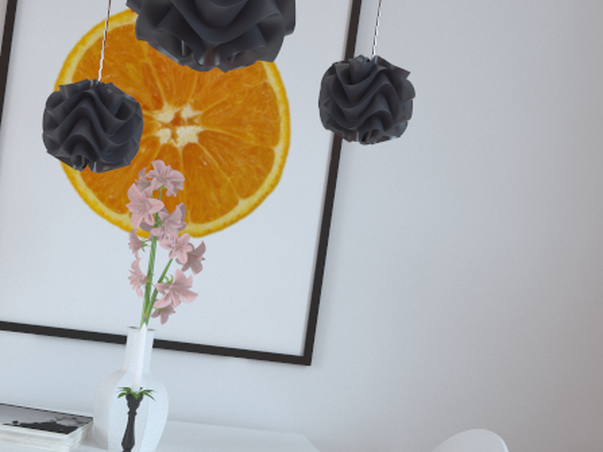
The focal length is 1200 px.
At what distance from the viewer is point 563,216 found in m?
2.96

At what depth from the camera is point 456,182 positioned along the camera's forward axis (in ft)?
9.54

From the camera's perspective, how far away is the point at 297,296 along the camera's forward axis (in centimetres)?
283

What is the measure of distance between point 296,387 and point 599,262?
0.83m

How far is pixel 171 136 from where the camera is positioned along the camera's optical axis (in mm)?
2763

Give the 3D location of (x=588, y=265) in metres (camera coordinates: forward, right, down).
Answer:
(2.98, 0.72, 0.10)

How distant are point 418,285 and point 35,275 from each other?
906 mm

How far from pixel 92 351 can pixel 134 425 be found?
1.81ft

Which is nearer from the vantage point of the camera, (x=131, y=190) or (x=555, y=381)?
(x=131, y=190)

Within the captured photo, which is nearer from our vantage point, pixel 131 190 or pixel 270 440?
pixel 131 190

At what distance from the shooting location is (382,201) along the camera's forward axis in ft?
9.43

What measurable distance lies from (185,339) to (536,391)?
0.89 m

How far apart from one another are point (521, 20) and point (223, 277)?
3.15ft

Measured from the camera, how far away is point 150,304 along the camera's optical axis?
2.37 metres

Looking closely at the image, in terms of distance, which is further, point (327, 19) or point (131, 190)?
point (327, 19)

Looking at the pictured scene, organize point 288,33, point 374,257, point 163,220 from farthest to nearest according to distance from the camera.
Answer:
point 374,257, point 163,220, point 288,33

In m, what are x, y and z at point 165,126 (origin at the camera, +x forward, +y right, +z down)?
(2.76, -0.31, -0.23)

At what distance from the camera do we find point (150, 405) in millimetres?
2330

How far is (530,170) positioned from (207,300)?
858 millimetres

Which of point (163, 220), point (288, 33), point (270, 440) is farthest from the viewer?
point (270, 440)

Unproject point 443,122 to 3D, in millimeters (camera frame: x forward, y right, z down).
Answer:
(2897, 343, -251)

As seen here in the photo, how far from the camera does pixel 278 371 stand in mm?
2833

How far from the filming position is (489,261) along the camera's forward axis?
2.93 meters
